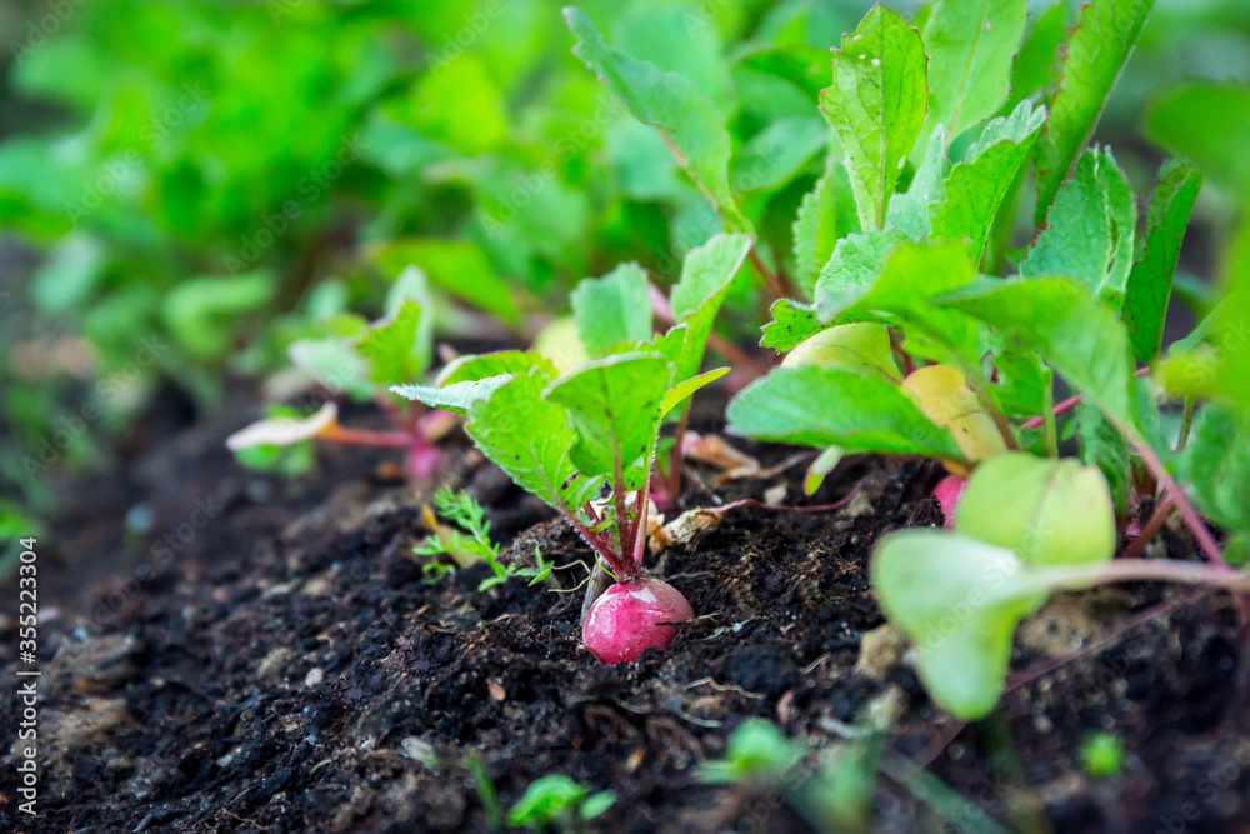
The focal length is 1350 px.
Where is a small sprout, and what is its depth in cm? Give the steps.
Location: (470, 543)
Endpoints: (424, 514), (538, 583)
Apparent size = sqrt((538 - 424)^2 + (583 - 514)^2) = 133 px
Real size: about 3.6 cm
Depth = focal length * real size / apparent size = 1350 * 3.6 / 133 = 36.5 cm
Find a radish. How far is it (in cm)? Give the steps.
Location: (634, 619)
Endpoints: (584, 643), (684, 597)
Apparent size = sqrt((684 - 584)^2 + (643 - 597)^2) = 110 px
Real size: about 2.7 cm
Depth = focal length * real size / apparent size = 1350 * 2.7 / 110 = 33.1 cm
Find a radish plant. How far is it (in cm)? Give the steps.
Location: (599, 427)
Endpoints: (588, 648), (618, 269)
Apparent size = sqrt((618 - 588)^2 + (648 - 269)^2) = 380 px
Real size: about 9.1 cm
Depth = focal length * real size / apparent size = 1350 * 9.1 / 380 = 32.3 cm
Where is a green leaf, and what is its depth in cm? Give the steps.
Location: (836, 413)
Endpoints: (736, 398), (949, 433)
Apparent size = sqrt((949 - 736)^2 + (433 - 398)^2) = 216 px
Real size: about 4.7 cm
Depth = focal length * real size / apparent size = 1350 * 4.7 / 216 = 29.4 cm
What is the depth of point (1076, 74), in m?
0.338
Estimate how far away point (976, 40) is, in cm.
35.3
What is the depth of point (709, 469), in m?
0.421
